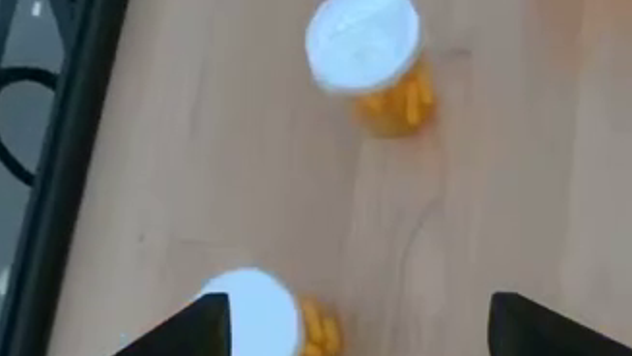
- What about the white cap at [364, 33], within 7 cm of the jaw tips? (yes/no)
- No.
